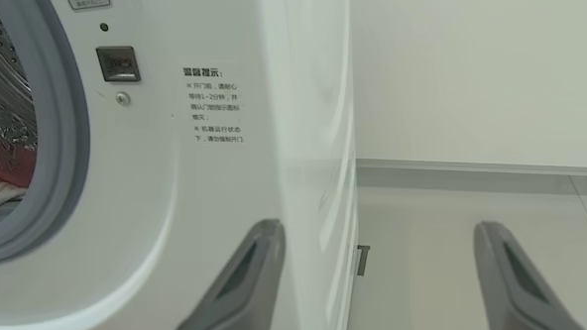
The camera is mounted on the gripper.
**Question:** I want to know how far the surface at [369, 115] is from the camera. Measure in millimetres. Just the number.
**Answer:** 950

**Question:** Say which is nearer to the lens: the surface at [113, 202] or the surface at [558, 175].
**Answer:** surface at [113, 202]

**Question:** Of the surface at [476, 151] and the surface at [58, 272], is the latter farther from the camera? (yes/no)
**Answer:** no

